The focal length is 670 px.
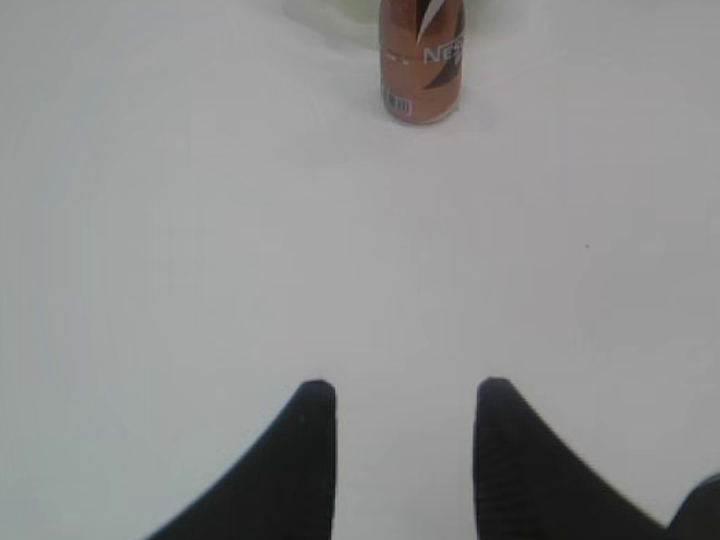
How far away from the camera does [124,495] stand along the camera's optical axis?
35.3cm

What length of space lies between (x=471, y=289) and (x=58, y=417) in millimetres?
242

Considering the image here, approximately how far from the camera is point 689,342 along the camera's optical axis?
1.244 ft

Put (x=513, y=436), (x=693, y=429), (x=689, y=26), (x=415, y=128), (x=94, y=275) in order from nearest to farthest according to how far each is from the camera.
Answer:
(x=513, y=436), (x=693, y=429), (x=94, y=275), (x=415, y=128), (x=689, y=26)

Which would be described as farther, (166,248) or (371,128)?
(371,128)

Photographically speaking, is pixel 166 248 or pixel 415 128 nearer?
pixel 166 248

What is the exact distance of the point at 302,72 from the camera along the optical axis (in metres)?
0.533

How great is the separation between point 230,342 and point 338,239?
95 mm

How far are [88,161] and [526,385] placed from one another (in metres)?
0.338

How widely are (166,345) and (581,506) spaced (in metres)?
0.350

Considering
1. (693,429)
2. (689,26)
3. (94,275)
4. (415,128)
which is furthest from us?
(689,26)

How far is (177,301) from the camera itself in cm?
41.7

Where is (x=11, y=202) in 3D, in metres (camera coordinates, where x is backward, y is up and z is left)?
(-0.470, 0.046, 0.234)

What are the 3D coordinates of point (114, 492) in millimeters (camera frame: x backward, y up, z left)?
(-354, -112, 123)

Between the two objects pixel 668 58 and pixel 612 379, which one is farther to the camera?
pixel 668 58

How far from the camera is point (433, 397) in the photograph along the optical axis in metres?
0.371

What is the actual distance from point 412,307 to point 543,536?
330 mm

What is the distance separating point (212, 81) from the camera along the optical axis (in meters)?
0.531

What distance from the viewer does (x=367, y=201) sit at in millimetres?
453

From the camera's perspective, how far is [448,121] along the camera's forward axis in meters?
0.492

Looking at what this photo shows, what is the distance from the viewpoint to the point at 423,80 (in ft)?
1.487

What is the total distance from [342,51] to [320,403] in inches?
18.87

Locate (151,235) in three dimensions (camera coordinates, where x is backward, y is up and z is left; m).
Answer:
(-0.447, 0.022, 0.135)
